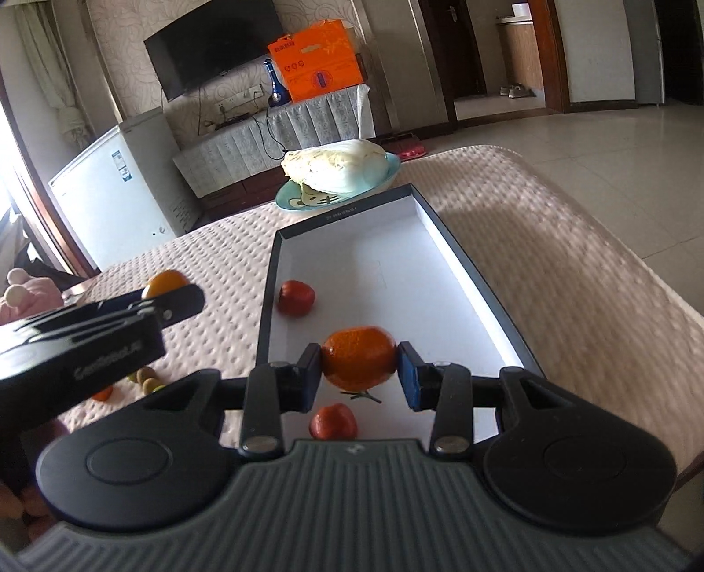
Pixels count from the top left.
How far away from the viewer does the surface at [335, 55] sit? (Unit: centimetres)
141.0 centimetres
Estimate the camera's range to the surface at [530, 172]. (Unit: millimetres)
418 millimetres
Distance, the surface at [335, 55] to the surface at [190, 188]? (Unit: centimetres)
131.4 centimetres
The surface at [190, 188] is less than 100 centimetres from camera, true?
no
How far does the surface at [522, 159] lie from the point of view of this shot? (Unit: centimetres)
46.9 centimetres
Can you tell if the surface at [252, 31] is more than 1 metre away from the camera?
yes
